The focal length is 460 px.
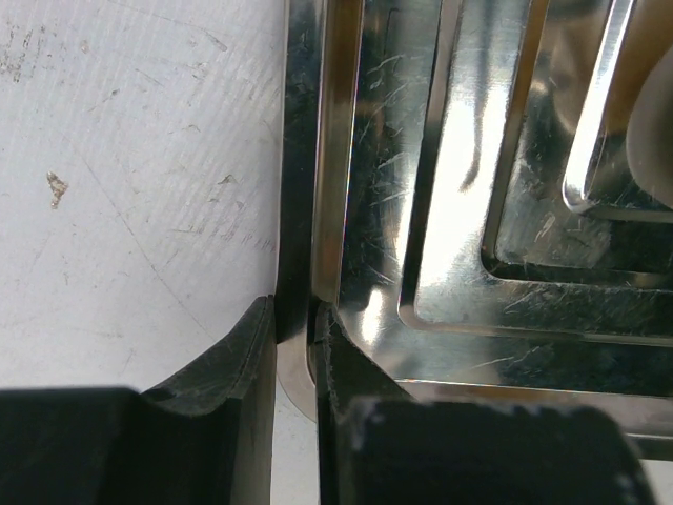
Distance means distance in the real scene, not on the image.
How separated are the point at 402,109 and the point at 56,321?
136mm

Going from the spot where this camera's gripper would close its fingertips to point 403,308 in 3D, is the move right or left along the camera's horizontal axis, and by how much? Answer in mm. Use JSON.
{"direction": "right", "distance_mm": 35}

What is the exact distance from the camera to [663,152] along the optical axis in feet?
0.427

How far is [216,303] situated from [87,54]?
0.084m

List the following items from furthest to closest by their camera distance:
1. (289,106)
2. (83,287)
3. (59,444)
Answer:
(83,287) → (289,106) → (59,444)

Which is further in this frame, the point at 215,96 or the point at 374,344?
the point at 374,344

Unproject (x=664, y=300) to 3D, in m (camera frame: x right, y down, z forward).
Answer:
(0.108, 0.016, 0.154)

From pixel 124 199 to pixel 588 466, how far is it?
0.140 metres

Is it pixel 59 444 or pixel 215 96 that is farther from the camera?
pixel 215 96

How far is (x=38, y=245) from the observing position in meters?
0.144

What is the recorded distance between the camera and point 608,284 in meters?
0.152

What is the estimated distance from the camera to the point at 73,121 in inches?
5.10

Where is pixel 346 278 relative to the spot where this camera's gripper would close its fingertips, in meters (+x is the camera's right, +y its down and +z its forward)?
(0.016, -0.010, 0.001)

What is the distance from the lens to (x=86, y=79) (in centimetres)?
12.6

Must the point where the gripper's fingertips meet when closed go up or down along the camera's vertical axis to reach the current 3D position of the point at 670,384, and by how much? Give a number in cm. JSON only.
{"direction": "down", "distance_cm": 2.8}

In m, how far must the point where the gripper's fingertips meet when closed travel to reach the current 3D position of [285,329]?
0.011

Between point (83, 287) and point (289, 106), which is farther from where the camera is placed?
point (83, 287)

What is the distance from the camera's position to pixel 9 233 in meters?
0.142

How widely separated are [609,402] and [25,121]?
217 millimetres

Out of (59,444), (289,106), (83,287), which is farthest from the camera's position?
(83,287)

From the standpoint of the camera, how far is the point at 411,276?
0.492 ft

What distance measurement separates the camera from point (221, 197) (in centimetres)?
14.0

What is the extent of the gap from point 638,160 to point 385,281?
0.081m

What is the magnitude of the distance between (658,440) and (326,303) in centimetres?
14.2

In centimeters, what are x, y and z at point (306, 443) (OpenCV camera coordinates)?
(-1.2, 7.6, 17.8)

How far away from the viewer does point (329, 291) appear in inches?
5.94

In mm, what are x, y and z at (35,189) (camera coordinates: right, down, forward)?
(-94, -20, 137)
